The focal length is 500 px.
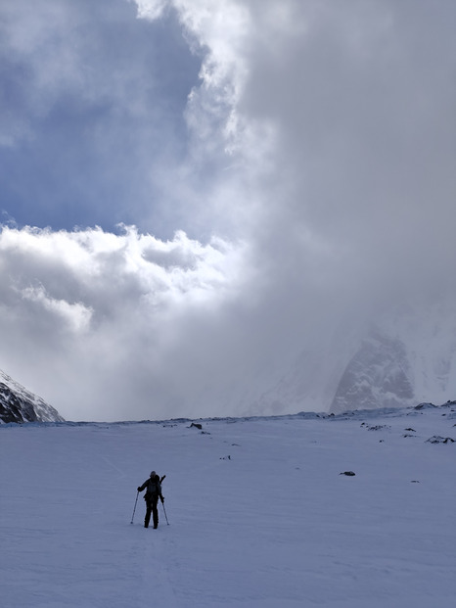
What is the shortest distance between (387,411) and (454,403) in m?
8.40

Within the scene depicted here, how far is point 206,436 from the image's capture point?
140ft

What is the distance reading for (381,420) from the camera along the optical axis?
173 ft

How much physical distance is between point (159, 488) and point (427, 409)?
51.2m

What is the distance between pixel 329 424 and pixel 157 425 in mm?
17965

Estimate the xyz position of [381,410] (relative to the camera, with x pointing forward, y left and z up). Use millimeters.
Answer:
(65125, -19760, -13763)

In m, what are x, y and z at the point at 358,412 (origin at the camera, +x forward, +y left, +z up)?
(66.69, -17.26, -14.35)

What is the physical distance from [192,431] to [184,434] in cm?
194

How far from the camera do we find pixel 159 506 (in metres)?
20.6

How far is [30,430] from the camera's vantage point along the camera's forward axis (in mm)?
46000

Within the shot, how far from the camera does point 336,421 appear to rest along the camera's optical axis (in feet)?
176

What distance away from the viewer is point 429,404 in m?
64.8

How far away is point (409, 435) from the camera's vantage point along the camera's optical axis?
40.2 meters

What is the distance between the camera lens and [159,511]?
64.8 feet

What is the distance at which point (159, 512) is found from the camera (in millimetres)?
19531

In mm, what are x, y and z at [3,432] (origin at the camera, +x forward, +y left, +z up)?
(43406, 19314, -11024)

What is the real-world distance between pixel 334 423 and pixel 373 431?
777cm
